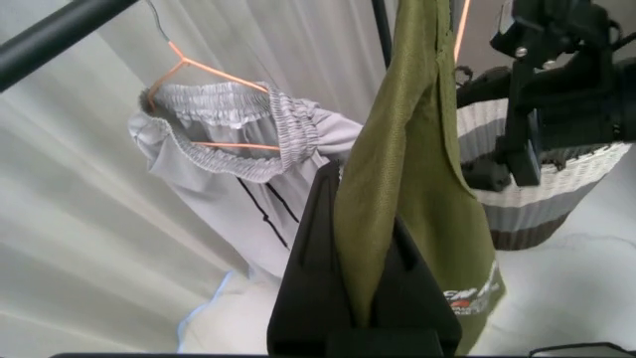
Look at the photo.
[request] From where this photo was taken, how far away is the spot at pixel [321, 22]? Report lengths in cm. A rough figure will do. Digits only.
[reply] 122
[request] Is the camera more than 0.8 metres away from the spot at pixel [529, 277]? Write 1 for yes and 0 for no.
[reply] 1
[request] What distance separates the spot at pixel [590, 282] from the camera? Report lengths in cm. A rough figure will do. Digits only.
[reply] 96
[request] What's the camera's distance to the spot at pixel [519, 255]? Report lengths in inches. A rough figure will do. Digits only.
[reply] 43
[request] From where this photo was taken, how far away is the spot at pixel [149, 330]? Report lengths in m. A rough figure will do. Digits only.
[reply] 1.20
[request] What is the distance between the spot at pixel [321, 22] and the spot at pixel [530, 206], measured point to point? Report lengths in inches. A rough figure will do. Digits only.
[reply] 37
